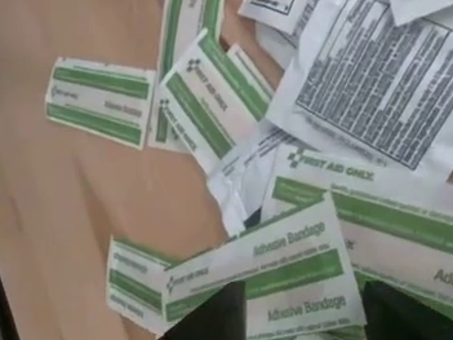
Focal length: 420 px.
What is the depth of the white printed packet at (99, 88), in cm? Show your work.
Physical size ≈ 3.4 cm
Endpoints: (92, 132), (104, 63)
Size in the image = √((104 - 92)² + (132 - 63)²) = 70 px
Distance = focal length × physical size / size in the image = 420 × 3.4 / 70 = 20.4 cm
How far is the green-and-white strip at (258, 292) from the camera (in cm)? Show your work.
Physical size ≈ 3.5 cm
Endpoints: (242, 234), (271, 337)
Size in the image = √((271 - 242)² + (337 - 234)²) = 107 px
Distance = focal length × physical size / size in the image = 420 × 3.5 / 107 = 13.7 cm
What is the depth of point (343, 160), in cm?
12.2
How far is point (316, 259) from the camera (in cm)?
12.7
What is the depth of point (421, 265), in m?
0.111
